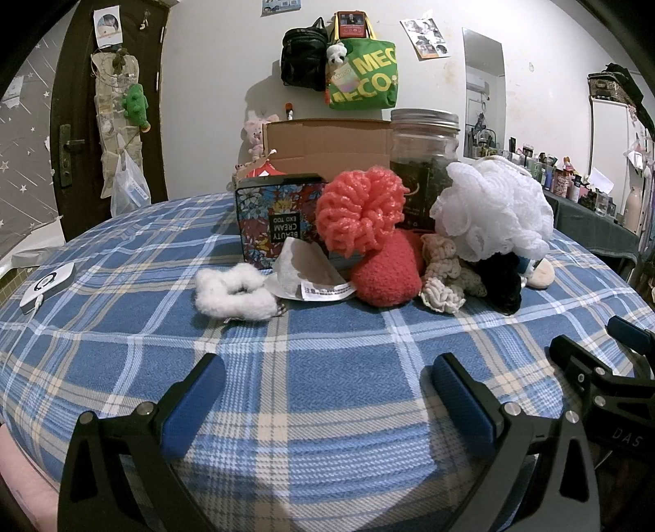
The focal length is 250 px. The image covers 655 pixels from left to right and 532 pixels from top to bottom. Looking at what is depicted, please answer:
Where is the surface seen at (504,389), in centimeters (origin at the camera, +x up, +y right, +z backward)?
(-5.1, 8.5, -9.2)

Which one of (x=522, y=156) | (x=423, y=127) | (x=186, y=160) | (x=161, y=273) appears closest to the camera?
(x=423, y=127)

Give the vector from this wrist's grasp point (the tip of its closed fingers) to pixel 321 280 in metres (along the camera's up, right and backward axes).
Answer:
(0.037, -0.004, -0.028)

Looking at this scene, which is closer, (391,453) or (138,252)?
(391,453)

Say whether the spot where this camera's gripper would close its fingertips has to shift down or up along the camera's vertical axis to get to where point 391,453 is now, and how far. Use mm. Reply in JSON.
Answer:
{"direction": "down", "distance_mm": 27}

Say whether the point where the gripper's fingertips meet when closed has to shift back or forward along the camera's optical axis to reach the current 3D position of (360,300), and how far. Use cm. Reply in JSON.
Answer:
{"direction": "forward", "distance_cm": 2.5}

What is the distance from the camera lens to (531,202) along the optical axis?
4.35 inches

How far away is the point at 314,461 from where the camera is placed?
0.073 meters

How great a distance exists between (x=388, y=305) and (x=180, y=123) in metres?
1.557

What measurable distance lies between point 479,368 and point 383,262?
0.082m

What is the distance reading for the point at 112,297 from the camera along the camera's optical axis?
15.4 cm

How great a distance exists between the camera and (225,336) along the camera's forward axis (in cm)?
12.7

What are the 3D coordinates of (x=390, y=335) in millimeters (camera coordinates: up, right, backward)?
(-27, 33, -129)

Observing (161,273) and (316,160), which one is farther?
(316,160)

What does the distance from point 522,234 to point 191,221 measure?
1.211 feet

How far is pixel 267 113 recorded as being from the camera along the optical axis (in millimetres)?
1048

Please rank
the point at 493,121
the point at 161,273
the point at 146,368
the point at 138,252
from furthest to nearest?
the point at 493,121
the point at 138,252
the point at 161,273
the point at 146,368

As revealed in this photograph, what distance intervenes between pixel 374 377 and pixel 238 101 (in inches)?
56.18

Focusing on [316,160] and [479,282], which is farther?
[316,160]

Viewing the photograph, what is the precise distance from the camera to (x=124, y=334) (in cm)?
12.1

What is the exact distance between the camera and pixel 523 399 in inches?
3.29

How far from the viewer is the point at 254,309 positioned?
131 mm

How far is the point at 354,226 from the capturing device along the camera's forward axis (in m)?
0.130

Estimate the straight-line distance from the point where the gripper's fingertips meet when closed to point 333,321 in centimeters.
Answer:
1.7

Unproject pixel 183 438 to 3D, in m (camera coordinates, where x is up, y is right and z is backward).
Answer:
(-0.054, -0.050, -0.065)

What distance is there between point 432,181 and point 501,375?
140 millimetres

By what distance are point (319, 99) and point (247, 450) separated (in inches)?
53.46
